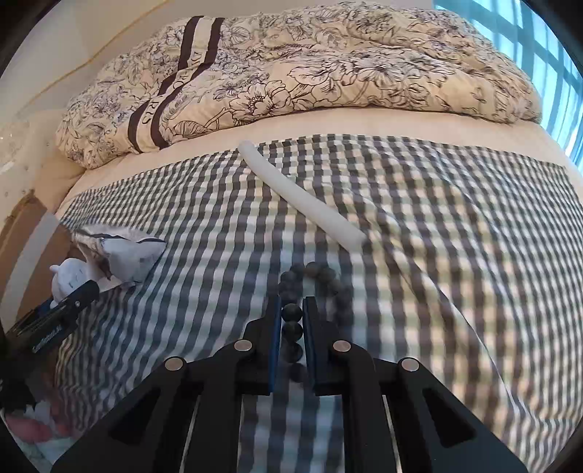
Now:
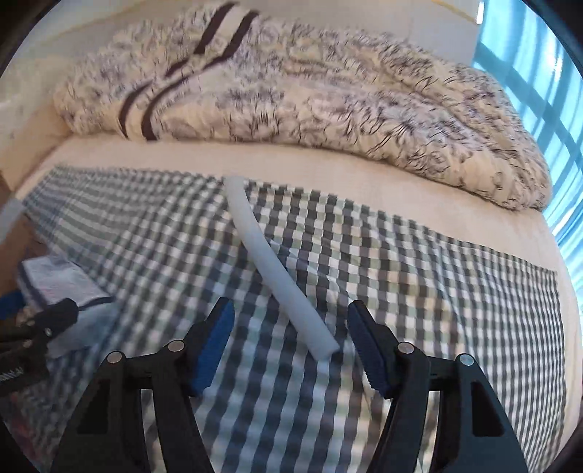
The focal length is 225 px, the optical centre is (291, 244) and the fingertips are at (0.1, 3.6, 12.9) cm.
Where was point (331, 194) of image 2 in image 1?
[330, 133]
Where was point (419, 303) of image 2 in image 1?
[429, 194]
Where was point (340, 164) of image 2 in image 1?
[333, 115]
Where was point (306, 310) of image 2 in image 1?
[328, 213]
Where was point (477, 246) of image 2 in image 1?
[474, 148]
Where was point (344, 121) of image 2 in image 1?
[325, 80]
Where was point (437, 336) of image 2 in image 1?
[455, 217]
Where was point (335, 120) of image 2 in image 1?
[317, 81]
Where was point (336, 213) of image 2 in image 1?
[336, 144]
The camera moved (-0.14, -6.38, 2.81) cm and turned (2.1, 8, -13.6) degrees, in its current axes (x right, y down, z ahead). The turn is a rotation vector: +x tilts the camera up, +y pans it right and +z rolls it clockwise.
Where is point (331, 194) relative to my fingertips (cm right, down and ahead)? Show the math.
In image 1: (330, 133)
Lens distortion: too large to triangulate
Estimated depth ≈ 23.7 cm
Right of the camera ≈ 4.4 cm
Down from the camera ≈ -5.4 cm
From the fingertips = (right, down, depth) − fingertips = (4.4, -5.4, 23.7) − (0.1, 3.6, 12.9) = (4.3, -9.0, 10.8) cm
Between the fingers? no
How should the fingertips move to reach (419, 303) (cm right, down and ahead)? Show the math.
In image 1: (429, 194)
Lens distortion: too large to triangulate
Estimated depth ≈ 16.9 cm
Right of the camera ≈ 11.2 cm
Down from the camera ≈ 5.2 cm
From the fingertips = (right, down, depth) − fingertips = (11.2, 5.2, 16.9) − (0.1, 3.6, 12.9) = (11.1, 1.6, 4.0) cm
Between the fingers? no
